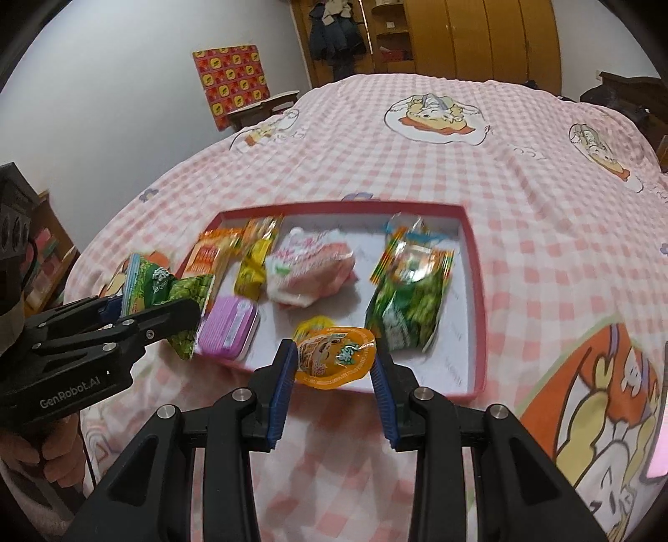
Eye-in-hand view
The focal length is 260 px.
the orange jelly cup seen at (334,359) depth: 11.4 centimeters
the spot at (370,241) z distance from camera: 24.8 centimeters
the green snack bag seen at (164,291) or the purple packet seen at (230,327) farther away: the purple packet
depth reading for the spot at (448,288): 19.8 centimeters
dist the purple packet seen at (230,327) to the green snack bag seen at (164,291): 7.3 centimeters
